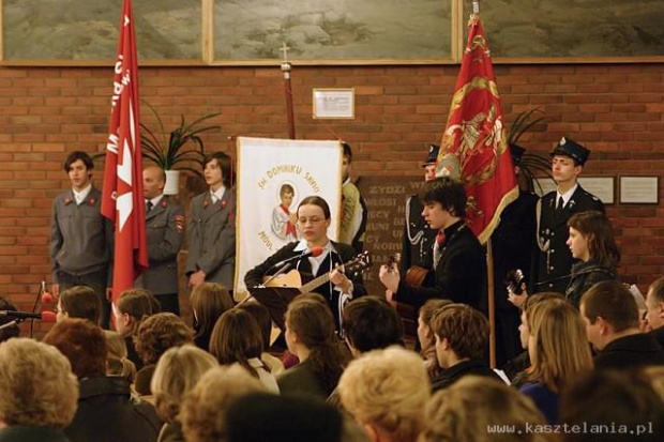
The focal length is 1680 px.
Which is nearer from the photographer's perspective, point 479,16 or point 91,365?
point 91,365

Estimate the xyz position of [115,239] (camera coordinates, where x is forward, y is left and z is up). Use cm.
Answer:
(1233, 159, -13)

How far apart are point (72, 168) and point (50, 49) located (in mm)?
1368

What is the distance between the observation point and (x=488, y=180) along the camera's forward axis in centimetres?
1164

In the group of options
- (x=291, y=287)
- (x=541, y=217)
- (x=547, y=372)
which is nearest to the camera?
(x=547, y=372)

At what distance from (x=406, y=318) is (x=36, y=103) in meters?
5.83

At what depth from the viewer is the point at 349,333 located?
6.52 m

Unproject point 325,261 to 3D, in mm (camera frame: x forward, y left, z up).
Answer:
(9572, 40, -232)

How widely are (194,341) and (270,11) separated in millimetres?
6428

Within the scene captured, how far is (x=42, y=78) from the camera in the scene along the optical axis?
45.6ft

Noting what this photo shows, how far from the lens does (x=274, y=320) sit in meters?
9.18

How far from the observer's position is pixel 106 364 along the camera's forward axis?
19.4 ft

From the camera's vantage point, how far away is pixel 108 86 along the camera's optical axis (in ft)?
45.7

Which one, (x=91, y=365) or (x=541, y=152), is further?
(x=541, y=152)

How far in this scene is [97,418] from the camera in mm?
5588

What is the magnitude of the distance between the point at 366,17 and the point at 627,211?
265 cm

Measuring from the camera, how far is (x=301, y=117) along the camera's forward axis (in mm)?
13878

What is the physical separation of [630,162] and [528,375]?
26.3 feet

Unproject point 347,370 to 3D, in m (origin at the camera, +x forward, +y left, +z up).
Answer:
(4.57, -0.04, -0.41)

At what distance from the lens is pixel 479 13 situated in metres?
13.4

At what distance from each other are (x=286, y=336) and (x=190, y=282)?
6187 millimetres

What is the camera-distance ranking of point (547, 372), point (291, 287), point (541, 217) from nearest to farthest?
point (547, 372)
point (291, 287)
point (541, 217)
